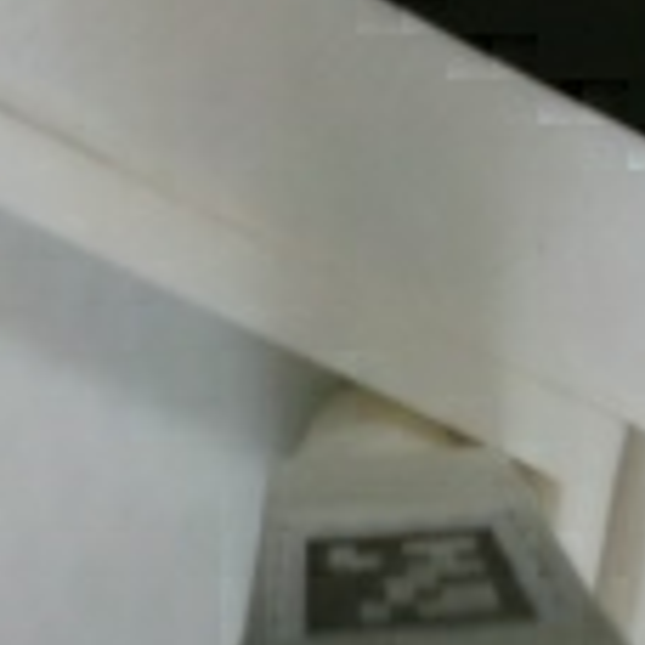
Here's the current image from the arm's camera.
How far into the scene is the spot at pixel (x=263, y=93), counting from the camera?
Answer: About 11.2 cm.
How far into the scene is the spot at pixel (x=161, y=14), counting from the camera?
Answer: About 11.2 cm.
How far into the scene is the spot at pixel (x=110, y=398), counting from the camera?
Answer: About 14.4 cm.
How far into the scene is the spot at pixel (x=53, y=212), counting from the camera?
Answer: About 11.6 cm.
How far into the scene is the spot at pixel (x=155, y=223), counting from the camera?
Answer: About 11.5 cm.
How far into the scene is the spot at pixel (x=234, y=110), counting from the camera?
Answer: About 11.3 cm.
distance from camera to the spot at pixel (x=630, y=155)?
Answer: About 11.2 cm.
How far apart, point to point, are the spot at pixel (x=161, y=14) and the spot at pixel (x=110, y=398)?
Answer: About 4.4 cm.
